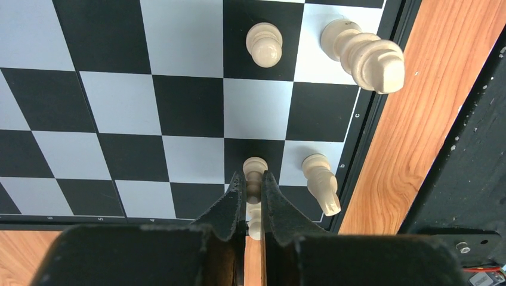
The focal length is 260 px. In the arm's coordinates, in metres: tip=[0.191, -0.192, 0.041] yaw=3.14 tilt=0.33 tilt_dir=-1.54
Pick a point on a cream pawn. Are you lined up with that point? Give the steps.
Cream pawn: pixel (255, 165)
Where the gripper would land: (255, 163)
Gap right in the image ~ 0.000 m
Gap up in the image ~ 0.004 m
Image right, in the arm's axes = (cos(yaw), sin(yaw)) = (cos(3.14), sin(3.14)) = (-1.000, 0.002)
Image up, in the arm's axes = (-sin(yaw), cos(yaw)) = (-0.002, -1.000)
Move = gap right * image right + gap up * image up = 0.000 * (-1.000, 0.002) + 0.004 * (-0.002, -1.000) = (0.000, -0.004) m
New position = tip + move = (0.191, -0.192) + (0.000, -0.004) = (0.191, -0.196) m
Distance to move = sqrt(0.000**2 + (-0.004)**2) = 0.004 m
Lined up (within 0.02 m)? 0.004 < 0.02, so yes
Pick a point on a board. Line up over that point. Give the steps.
Board: pixel (179, 95)
Where the gripper would land: (255, 163)
Gap right in the image ~ -0.041 m
Gap up in the image ~ 0.044 m
Image right, in the arm's axes = (cos(yaw), sin(yaw)) = (cos(3.14), sin(3.14)) = (-1.000, 0.002)
Image up, in the arm's axes = (-sin(yaw), cos(yaw)) = (-0.002, -1.000)
Move = gap right * image right + gap up * image up = -0.041 * (-1.000, 0.002) + 0.044 * (-0.002, -1.000) = (0.041, -0.044) m
New position = tip + move = (0.191, -0.192) + (0.041, -0.044) = (0.232, -0.236) m
Distance to move = sqrt(0.041**2 + (-0.044)**2) = 0.060 m
Already lined up (within 0.02 m)? 0.060 >= 0.02, so no
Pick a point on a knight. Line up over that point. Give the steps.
Knight: pixel (320, 182)
Where the gripper would land: (255, 163)
Gap right in the image ~ 0.035 m
Gap up in the image ~ 0.004 m
Image right, in the arm's axes = (cos(yaw), sin(yaw)) = (cos(3.14), sin(3.14)) = (-1.000, 0.002)
Image up, in the arm's axes = (-sin(yaw), cos(yaw)) = (-0.002, -1.000)
Move = gap right * image right + gap up * image up = 0.035 * (-1.000, 0.002) + 0.004 * (-0.002, -1.000) = (-0.035, -0.004) m
New position = tip + move = (0.191, -0.192) + (-0.035, -0.004) = (0.156, -0.196) m
Distance to move = sqrt((-0.035)**2 + (-0.004)**2) = 0.035 m
Already lined up (within 0.02 m)? 0.035 >= 0.02, so no
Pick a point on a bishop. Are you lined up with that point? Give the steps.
Bishop: pixel (365, 55)
Where the gripper would land: (255, 163)
Gap right in the image ~ 0.034 m
Gap up in the image ~ 0.076 m
Image right, in the arm's axes = (cos(yaw), sin(yaw)) = (cos(3.14), sin(3.14)) = (-1.000, 0.002)
Image up, in the arm's axes = (-sin(yaw), cos(yaw)) = (-0.002, -1.000)
Move = gap right * image right + gap up * image up = 0.034 * (-1.000, 0.002) + 0.076 * (-0.002, -1.000) = (-0.034, -0.076) m
New position = tip + move = (0.191, -0.192) + (-0.034, -0.076) = (0.157, -0.268) m
Distance to move = sqrt((-0.034)**2 + (-0.076)**2) = 0.083 m
Lined up (within 0.02 m)? 0.083 >= 0.02, so no
